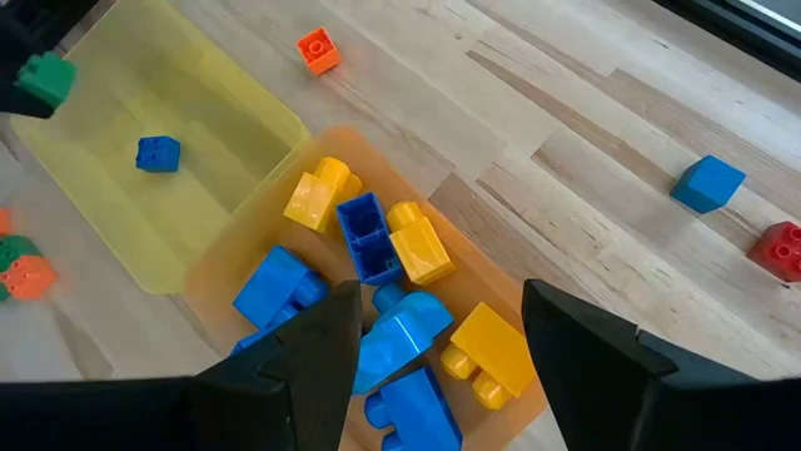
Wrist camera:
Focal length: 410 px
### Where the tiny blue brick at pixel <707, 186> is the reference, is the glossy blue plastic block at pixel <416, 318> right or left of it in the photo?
left

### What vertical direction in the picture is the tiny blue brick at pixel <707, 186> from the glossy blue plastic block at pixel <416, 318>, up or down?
up

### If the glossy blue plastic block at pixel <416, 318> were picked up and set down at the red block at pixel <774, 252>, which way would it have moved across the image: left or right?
right

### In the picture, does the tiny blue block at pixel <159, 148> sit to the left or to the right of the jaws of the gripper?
left

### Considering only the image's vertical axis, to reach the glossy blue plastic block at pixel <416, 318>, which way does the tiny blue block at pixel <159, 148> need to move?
down

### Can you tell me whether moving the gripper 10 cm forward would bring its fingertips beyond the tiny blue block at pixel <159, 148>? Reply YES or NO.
NO

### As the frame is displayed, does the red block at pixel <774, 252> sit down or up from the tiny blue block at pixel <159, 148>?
down

